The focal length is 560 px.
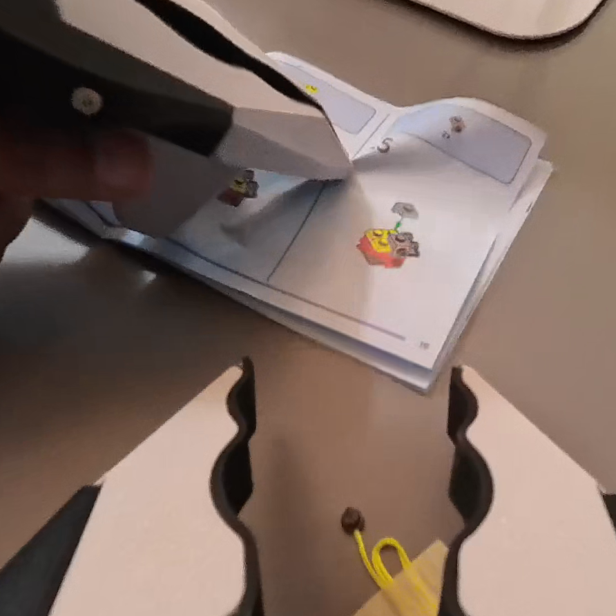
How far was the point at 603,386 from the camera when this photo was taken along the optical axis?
0.541ft

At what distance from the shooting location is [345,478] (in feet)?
0.527

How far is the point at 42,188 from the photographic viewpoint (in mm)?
158

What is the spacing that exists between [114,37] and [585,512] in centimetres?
13.7

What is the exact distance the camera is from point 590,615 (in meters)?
0.061

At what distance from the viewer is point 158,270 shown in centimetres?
21.1

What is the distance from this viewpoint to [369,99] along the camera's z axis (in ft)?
0.771

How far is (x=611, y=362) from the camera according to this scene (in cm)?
16.9

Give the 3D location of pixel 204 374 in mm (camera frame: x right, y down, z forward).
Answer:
(-33, 24, 186)

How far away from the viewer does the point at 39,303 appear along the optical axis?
21.0 cm

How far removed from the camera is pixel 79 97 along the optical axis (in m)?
0.132

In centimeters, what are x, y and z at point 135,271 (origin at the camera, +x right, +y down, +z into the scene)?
(-6.0, -1.0, 21.2)

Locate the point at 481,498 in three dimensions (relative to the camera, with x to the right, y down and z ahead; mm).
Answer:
(30, 33, 89)
